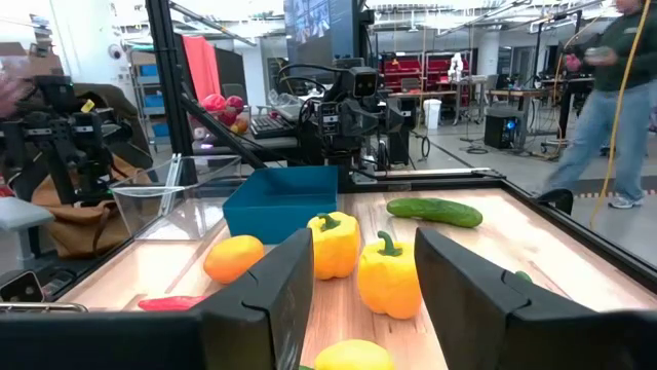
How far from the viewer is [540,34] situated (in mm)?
4354

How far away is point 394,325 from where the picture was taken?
0.353 m

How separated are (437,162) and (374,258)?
358.5cm

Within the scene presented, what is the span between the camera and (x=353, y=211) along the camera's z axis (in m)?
0.667

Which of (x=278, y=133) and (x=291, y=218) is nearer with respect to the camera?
(x=291, y=218)

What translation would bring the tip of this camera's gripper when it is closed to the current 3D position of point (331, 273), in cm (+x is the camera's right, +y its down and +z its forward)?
(-1.3, 9.3, 32.0)

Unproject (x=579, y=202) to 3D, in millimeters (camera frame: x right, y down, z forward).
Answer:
(2221, 142, 2972)

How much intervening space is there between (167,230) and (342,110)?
36.6 cm

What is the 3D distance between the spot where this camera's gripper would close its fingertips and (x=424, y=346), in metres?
0.264

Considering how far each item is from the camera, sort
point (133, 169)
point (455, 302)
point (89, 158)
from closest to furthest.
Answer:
point (455, 302) → point (89, 158) → point (133, 169)

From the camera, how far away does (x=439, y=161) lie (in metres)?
3.775

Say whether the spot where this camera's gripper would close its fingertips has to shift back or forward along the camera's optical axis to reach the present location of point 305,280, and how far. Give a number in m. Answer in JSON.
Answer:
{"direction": "back", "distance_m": 0.019}

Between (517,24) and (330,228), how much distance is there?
17.414ft

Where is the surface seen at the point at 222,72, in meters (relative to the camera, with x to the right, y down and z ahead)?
(-0.770, -0.796, 2.302)

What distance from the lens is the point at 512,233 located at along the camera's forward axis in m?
0.540

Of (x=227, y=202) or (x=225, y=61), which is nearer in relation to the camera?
(x=227, y=202)

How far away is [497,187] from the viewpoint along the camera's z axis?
762mm

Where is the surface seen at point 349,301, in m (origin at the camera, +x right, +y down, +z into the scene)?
(0.019, 0.136, 0.394)

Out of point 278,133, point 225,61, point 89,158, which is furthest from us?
point 225,61

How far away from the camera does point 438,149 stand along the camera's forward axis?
13.767 ft

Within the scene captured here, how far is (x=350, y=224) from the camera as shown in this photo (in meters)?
0.434

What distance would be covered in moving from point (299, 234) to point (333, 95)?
60.1 cm

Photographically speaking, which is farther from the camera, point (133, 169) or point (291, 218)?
point (133, 169)

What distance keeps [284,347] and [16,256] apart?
1403mm

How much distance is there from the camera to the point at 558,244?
1.638 ft

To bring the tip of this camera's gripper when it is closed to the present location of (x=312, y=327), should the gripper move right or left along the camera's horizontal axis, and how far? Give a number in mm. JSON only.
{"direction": "left", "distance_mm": 33}

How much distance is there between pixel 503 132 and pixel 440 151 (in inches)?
36.65
